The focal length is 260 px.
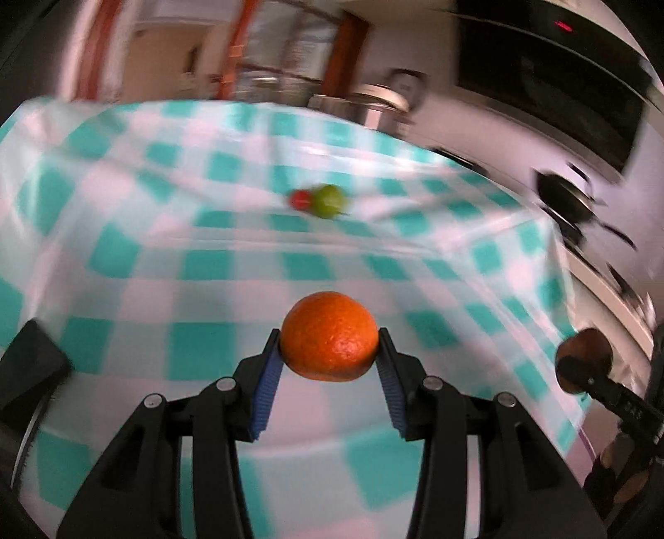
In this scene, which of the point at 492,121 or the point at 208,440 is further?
the point at 492,121

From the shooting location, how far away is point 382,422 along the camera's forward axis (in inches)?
6.40

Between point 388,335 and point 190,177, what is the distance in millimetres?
389

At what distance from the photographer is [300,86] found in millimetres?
1370

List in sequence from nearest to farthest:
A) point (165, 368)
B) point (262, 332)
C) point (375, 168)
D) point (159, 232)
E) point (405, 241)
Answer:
1. point (165, 368)
2. point (262, 332)
3. point (159, 232)
4. point (405, 241)
5. point (375, 168)

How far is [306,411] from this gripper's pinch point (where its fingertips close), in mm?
70

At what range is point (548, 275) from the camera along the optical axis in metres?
0.366

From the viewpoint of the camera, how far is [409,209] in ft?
1.555

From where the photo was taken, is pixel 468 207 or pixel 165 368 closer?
pixel 165 368

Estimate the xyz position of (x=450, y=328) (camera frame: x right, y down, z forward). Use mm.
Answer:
(140, 65, 270)

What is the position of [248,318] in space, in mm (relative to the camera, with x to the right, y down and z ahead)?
(-72, 40, 214)

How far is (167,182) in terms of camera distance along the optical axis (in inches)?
10.98

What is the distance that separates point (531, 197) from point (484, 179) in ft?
2.098

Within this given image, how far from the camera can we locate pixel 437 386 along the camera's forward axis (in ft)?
0.248

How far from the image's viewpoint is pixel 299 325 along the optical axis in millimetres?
101

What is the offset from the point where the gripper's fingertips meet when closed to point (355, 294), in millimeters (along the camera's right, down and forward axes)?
(28, -11, 149)

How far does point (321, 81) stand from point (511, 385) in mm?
1803

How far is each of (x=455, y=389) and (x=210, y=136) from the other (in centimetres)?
47.5

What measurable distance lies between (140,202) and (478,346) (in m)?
0.429

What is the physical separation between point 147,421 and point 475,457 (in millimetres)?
213

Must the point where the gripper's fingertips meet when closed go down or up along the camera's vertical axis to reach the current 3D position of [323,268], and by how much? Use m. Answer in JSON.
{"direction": "up", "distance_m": 0.040}

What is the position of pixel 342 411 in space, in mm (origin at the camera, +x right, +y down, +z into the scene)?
(8, 100, 165)

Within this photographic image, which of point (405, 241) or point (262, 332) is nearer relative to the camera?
point (262, 332)

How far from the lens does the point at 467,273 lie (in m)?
0.399

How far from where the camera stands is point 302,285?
0.269 meters

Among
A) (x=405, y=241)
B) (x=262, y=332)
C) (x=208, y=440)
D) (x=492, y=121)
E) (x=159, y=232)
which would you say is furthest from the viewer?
(x=492, y=121)

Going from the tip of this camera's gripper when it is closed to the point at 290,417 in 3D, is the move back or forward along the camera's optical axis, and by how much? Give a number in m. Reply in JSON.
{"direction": "forward", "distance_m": 0.021}
